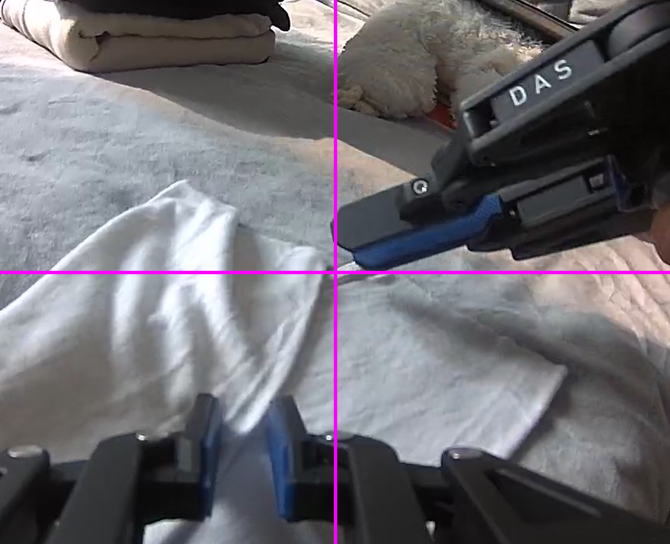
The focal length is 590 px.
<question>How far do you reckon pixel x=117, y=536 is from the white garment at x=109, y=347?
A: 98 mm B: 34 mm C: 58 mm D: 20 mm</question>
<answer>A</answer>
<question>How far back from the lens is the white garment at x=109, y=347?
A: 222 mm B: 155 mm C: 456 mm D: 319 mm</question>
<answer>B</answer>
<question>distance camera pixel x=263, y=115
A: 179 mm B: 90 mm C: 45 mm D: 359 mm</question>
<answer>D</answer>
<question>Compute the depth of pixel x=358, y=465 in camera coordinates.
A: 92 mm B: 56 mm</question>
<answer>A</answer>
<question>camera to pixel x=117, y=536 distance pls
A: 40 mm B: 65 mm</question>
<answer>B</answer>
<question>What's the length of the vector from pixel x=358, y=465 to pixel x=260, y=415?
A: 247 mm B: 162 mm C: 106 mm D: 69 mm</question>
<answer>D</answer>
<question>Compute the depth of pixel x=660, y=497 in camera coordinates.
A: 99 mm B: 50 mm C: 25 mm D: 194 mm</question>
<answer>D</answer>
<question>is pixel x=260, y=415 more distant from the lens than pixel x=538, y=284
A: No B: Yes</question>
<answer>A</answer>
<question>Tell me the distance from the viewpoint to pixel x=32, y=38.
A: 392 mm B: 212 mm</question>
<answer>A</answer>
